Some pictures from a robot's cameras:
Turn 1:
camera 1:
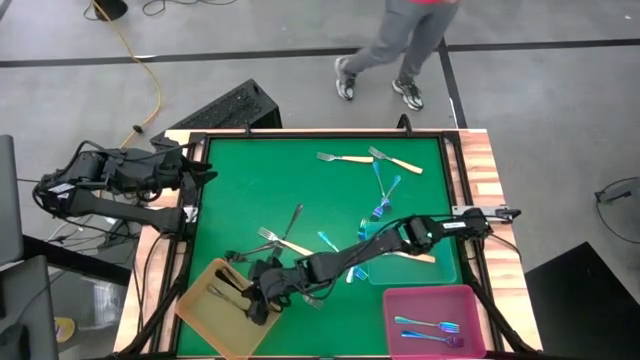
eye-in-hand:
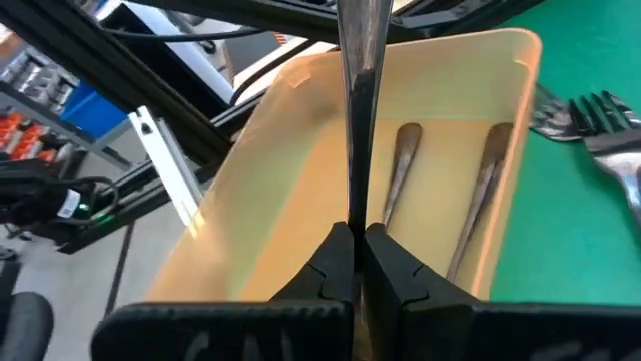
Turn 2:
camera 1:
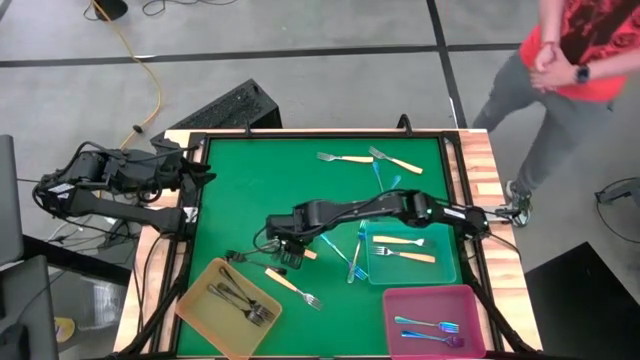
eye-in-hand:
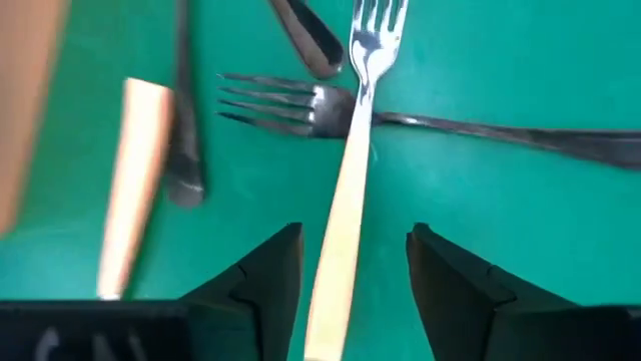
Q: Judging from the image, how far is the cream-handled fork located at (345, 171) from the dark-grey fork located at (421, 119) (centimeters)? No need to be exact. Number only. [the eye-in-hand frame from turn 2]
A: 4
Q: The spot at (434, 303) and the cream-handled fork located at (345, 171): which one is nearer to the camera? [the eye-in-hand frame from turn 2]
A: spot at (434, 303)
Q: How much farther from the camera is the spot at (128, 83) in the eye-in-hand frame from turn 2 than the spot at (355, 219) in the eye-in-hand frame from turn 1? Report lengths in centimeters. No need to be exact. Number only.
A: 7
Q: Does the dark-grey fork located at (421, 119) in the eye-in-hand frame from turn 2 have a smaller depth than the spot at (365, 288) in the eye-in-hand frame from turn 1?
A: no
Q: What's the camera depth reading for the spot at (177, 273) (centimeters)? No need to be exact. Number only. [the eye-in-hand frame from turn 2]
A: 17
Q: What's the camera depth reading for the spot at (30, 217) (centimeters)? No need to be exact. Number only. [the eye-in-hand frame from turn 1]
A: 38
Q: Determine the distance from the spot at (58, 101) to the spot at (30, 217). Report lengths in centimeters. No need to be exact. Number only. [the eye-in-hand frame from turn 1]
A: 267
